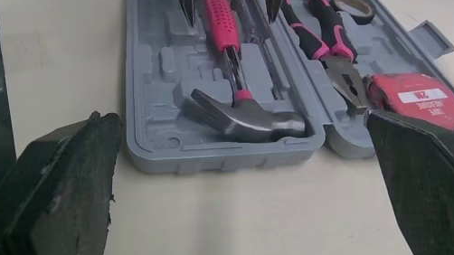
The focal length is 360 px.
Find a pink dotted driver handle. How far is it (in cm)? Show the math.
Location: (222, 20)
Endpoints: (207, 13), (230, 7)
Size in the image = √((230 - 207)² + (13 - 7)²) = 24 px
Physical size ≈ 1.8 cm
Depth = focal length × physical size / size in the image = 360 × 1.8 / 24 = 27.0 cm
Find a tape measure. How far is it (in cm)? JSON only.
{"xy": [414, 95], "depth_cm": 24.7}
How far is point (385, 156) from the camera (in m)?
0.091
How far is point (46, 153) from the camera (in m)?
0.067
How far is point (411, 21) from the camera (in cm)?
37.6
